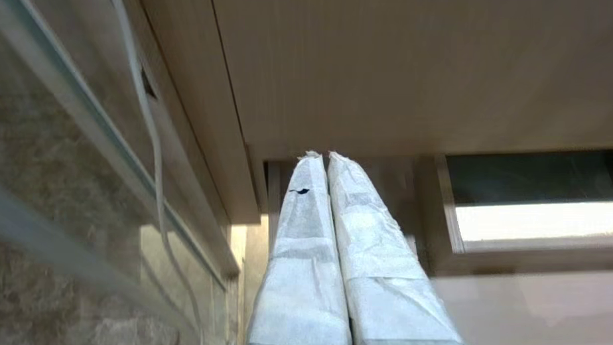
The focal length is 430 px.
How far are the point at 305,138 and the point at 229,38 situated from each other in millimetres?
189

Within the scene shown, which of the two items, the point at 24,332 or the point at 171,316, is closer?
the point at 171,316

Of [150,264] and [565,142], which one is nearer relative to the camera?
[150,264]

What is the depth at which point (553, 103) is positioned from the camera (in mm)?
512

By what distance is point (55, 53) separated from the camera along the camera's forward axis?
27.4 centimetres

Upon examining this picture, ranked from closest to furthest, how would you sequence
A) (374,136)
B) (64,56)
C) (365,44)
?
1. (64,56)
2. (365,44)
3. (374,136)

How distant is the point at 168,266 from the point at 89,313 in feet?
1.55

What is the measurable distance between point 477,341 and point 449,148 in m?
0.29

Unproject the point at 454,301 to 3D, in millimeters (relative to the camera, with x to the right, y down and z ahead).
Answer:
(225, 198, 661)

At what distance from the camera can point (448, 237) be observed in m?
0.60

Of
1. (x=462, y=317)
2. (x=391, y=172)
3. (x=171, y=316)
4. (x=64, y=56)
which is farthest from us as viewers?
(x=391, y=172)

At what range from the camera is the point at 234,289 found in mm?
851

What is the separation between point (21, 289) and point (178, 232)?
549 millimetres

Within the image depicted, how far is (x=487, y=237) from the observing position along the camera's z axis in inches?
28.39

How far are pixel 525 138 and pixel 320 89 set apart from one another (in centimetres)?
30.4

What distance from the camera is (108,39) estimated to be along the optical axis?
0.31 m

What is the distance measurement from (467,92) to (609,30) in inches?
5.18

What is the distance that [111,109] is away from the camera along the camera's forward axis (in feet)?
1.11

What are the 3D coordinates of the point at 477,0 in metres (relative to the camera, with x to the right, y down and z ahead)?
(0.141, -0.142, 0.366)

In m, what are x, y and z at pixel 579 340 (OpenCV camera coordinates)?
(0.406, 0.250, 0.646)

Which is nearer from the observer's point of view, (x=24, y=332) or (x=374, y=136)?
(x=374, y=136)

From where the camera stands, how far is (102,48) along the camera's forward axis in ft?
1.04

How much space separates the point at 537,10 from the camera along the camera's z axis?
380 mm
